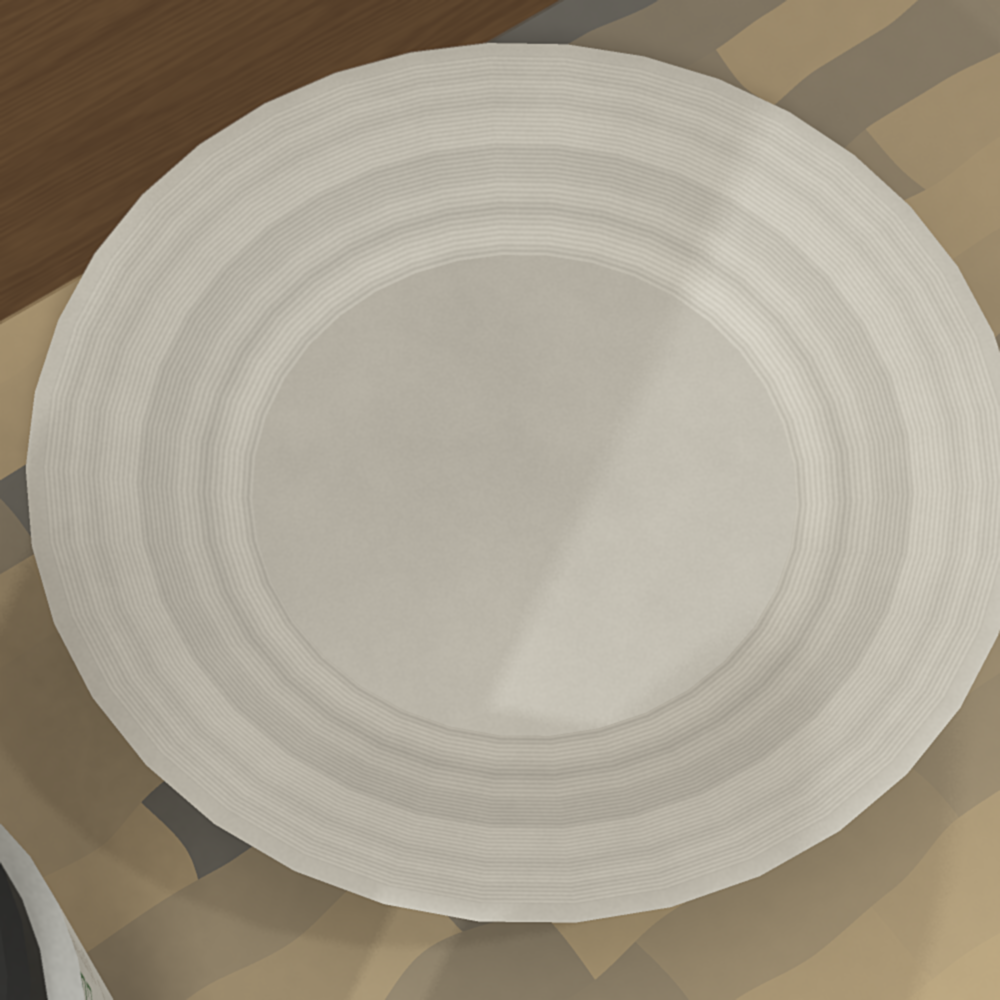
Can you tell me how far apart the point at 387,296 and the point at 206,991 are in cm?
14.2

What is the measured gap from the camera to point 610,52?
43.4cm

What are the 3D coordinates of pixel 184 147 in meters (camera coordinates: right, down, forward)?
(-0.236, -0.263, 1.595)

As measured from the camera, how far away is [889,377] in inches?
16.14

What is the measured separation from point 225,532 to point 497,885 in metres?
0.089

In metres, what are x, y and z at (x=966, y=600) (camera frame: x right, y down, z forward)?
(0.083, 0.018, 0.381)

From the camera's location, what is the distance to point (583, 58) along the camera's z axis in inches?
17.05

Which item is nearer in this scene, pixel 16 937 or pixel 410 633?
pixel 16 937

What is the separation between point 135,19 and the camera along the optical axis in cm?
165.0

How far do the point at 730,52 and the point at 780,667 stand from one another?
14.7 centimetres

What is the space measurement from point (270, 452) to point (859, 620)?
0.116 meters

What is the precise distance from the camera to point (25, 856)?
244 mm

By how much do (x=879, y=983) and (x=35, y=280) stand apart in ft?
4.133

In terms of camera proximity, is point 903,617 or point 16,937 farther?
point 903,617

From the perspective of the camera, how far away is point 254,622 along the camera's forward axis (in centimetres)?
39.1

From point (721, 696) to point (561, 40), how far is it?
15.7cm

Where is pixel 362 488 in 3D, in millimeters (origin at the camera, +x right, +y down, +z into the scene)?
(-26, -2, 407)

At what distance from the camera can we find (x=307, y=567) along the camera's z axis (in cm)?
40.0

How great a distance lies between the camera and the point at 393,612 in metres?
0.396

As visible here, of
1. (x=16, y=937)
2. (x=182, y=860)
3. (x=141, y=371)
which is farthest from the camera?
(x=141, y=371)

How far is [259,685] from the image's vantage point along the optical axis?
1.254 feet

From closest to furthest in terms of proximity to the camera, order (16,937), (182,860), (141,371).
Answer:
1. (16,937)
2. (182,860)
3. (141,371)
